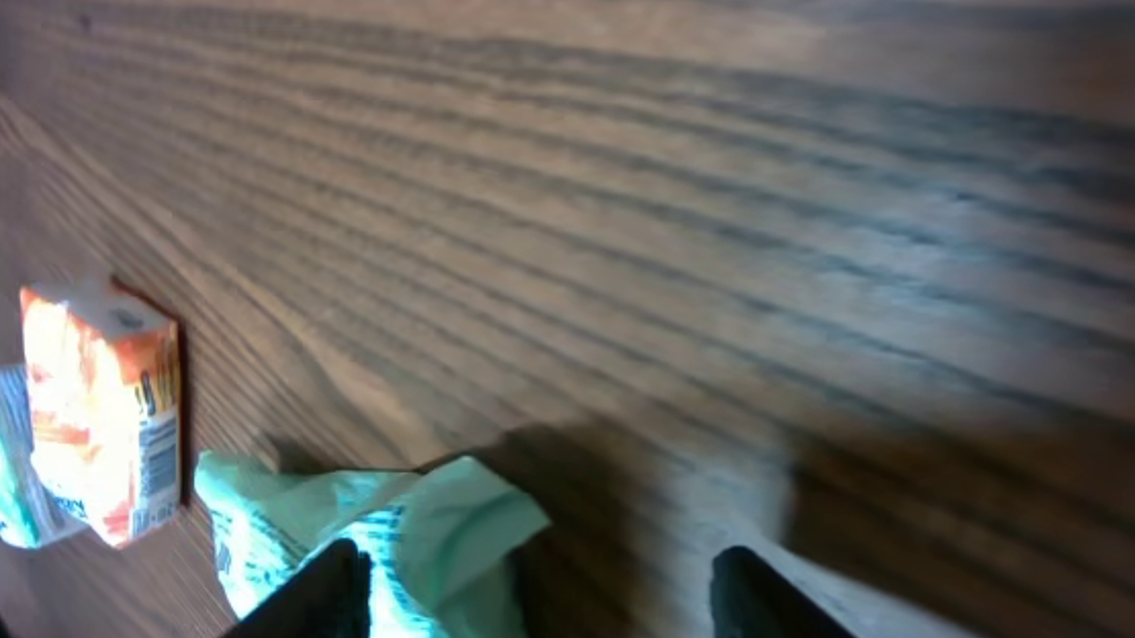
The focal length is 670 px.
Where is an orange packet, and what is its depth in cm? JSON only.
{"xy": [99, 336], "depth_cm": 19.0}
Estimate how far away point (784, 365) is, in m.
0.099
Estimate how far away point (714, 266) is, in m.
0.102
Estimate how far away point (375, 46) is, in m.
0.136
